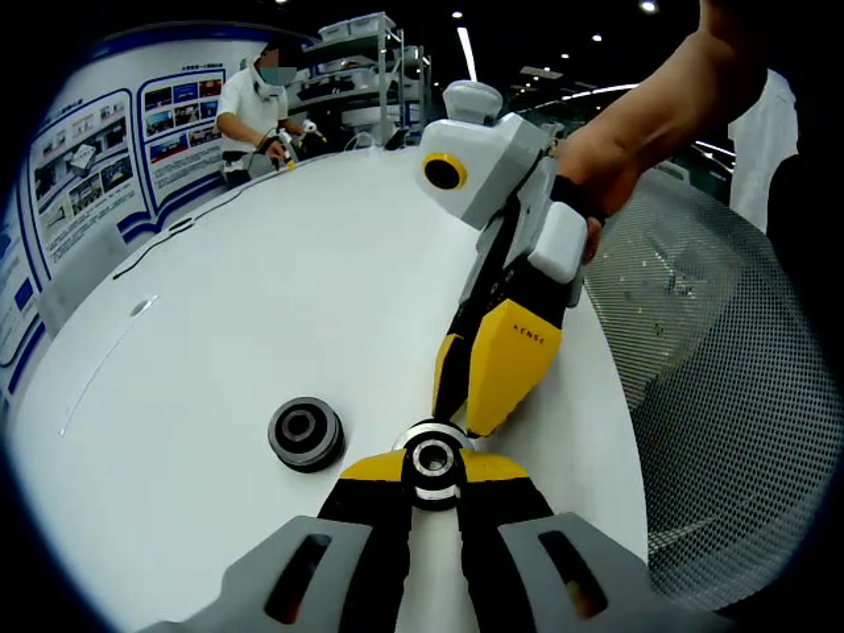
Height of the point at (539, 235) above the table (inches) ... 4.1
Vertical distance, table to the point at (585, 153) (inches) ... 5.4
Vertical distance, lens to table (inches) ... 5.8
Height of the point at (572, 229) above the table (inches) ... 4.3
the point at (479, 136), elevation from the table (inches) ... 5.4
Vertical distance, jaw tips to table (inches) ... 1.0
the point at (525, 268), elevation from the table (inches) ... 3.7
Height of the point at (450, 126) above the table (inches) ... 5.6
